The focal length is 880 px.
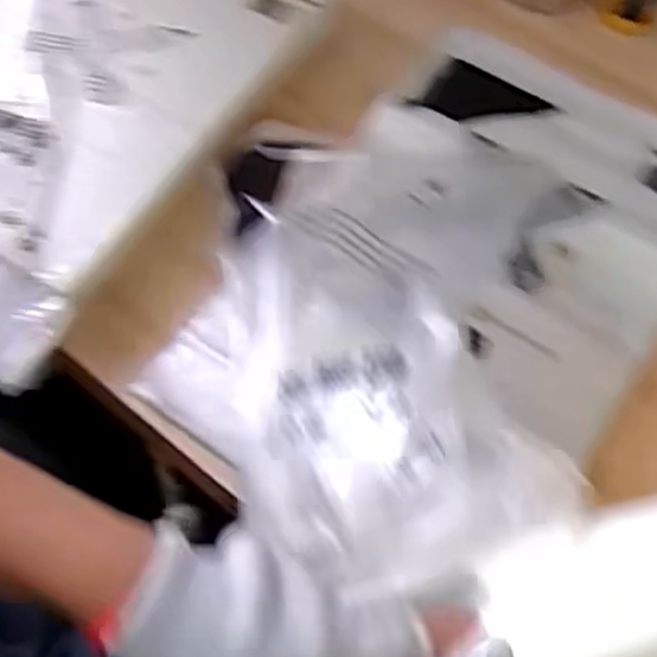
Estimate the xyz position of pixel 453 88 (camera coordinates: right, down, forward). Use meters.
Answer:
(0.110, -0.211, 0.781)

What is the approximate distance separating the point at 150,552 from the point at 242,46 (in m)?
0.483

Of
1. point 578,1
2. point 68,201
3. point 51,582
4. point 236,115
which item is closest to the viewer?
point 51,582

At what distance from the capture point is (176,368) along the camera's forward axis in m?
0.631

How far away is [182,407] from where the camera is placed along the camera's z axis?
0.621 m

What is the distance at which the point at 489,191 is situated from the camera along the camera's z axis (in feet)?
2.266

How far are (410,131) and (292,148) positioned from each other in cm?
11.7

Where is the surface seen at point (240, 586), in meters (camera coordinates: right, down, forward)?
(-0.039, 0.115, 0.389)

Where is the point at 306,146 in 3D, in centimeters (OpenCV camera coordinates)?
(-1.7, -13.9, 67.6)

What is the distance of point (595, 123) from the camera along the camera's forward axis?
75.5cm

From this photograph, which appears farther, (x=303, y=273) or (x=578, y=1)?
(x=578, y=1)

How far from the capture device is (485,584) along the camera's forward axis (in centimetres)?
44.7

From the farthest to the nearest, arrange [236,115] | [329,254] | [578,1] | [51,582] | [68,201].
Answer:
[578,1]
[236,115]
[68,201]
[329,254]
[51,582]

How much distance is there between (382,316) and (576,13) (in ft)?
1.582

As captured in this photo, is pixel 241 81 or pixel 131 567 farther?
pixel 241 81

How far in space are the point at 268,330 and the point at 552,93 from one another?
34.2 cm

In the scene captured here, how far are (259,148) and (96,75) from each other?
15.4 centimetres

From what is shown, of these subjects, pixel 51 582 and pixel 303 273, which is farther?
pixel 303 273

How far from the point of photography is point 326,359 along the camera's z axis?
0.518m

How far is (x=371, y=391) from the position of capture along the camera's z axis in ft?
1.579

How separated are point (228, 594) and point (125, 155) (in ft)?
1.290

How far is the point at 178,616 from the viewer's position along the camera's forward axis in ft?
1.231

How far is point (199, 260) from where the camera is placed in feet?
2.181
